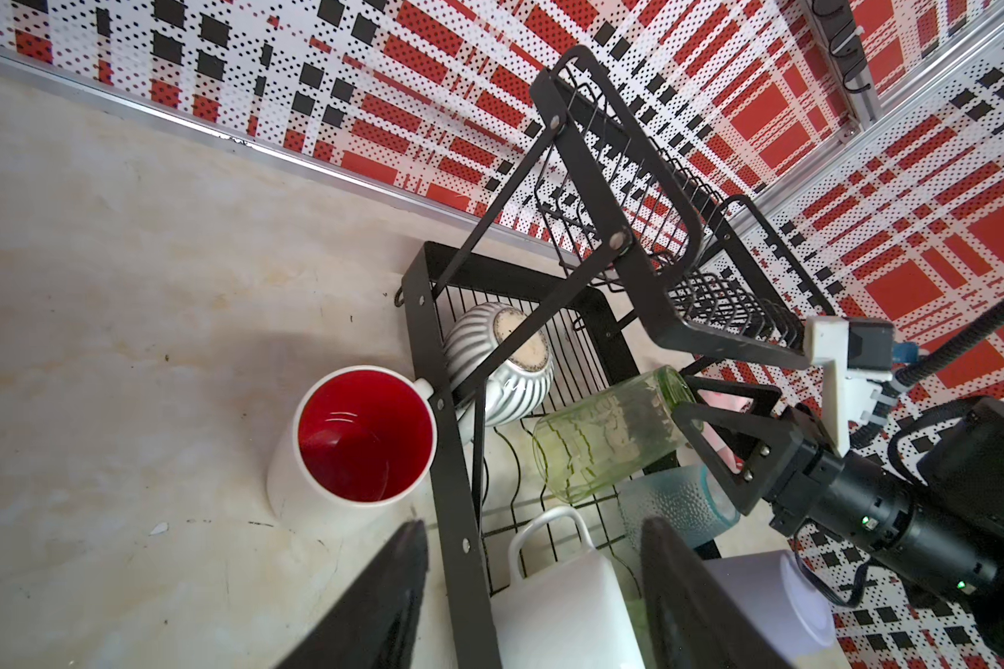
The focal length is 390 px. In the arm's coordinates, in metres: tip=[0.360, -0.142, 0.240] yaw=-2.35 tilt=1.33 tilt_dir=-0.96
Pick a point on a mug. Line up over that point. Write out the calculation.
Mug: pixel (352, 460)
Where the gripper would land: (299, 660)
Error right in the picture ≈ -0.010 m, ignoring height (the point only appears right of the landing spot because of the viewpoint)
Error up in the picture ≈ 0.107 m
Picture right, in the arm's axes = (cos(yaw), sin(yaw)) = (cos(-2.35), sin(-2.35)) = (-0.703, -0.711)
Picture up, in the arm's axes = (-sin(yaw), cos(yaw)) = (0.711, -0.703)
Move = error right × picture right + error up × picture up = -0.010 × (-0.703, -0.711) + 0.107 × (0.711, -0.703) = (0.083, -0.068) m
Goal = tip + move = (0.360, -0.142) + (0.083, -0.068) = (0.443, -0.210) m
Length of the move = √(0.083² + (-0.068)²) = 0.107 m
Lined up already (within 0.02 m)? 0.107 ≥ 0.02, so no
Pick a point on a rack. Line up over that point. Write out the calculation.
Rack: pixel (631, 243)
Where the gripper would land: (299, 660)
Error right in the picture ≈ 0.043 m
Error up in the picture ≈ 0.131 m
Picture right, in the arm's axes = (cos(yaw), sin(yaw)) = (cos(-2.35), sin(-2.35)) = (-0.703, -0.711)
Picture up, in the arm's axes = (-sin(yaw), cos(yaw)) = (0.711, -0.703)
Move = error right × picture right + error up × picture up = 0.043 × (-0.703, -0.711) + 0.131 × (0.711, -0.703) = (0.063, -0.123) m
Goal = tip + move = (0.360, -0.142) + (0.063, -0.123) = (0.423, -0.265) m
Length of the move = √(0.063² + (-0.123)²) = 0.138 m
Lined up already (within 0.02 m)? 0.138 ≥ 0.02, so no
